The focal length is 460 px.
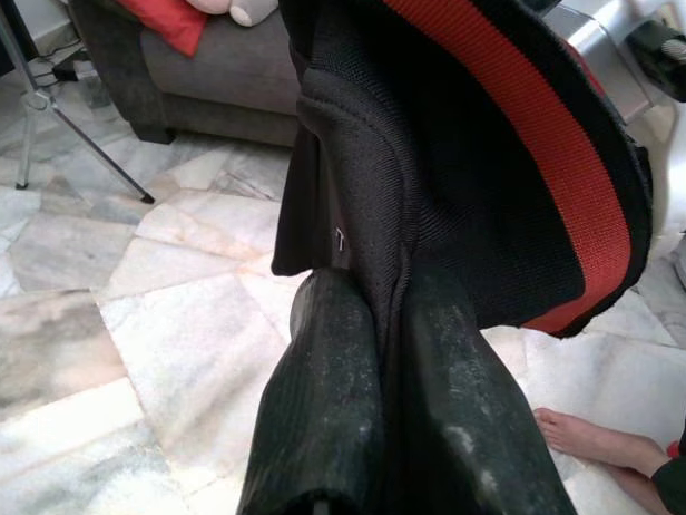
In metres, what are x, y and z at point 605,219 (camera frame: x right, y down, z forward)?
(0.052, -0.008, 0.089)

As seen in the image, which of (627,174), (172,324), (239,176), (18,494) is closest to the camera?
(627,174)

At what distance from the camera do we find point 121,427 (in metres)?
0.852

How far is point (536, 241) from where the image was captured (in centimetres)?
9.9

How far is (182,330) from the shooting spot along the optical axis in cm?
100.0

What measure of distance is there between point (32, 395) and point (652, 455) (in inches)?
45.68

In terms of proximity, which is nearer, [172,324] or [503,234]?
[503,234]

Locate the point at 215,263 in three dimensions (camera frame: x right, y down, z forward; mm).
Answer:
(-323, 15, 1136)

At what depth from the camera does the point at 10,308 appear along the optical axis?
3.363 ft

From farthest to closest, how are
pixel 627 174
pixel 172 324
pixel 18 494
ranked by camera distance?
pixel 172 324 → pixel 18 494 → pixel 627 174

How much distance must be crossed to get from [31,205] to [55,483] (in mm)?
813

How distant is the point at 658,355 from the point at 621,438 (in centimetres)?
35.2

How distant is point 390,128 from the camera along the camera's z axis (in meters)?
0.088

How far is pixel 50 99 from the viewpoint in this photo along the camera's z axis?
108.0 cm

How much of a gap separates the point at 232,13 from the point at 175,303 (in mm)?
749

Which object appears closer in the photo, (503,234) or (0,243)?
(503,234)

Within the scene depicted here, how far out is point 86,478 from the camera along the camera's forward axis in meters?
0.789

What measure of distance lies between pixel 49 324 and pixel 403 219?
1.143m

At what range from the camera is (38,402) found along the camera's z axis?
878mm

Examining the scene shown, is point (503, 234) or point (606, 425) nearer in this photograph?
point (503, 234)

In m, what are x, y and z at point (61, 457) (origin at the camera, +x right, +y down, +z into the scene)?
(-0.510, 0.363, 0.811)

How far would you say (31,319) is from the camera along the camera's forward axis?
1.006 metres

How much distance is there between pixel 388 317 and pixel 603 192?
0.049m
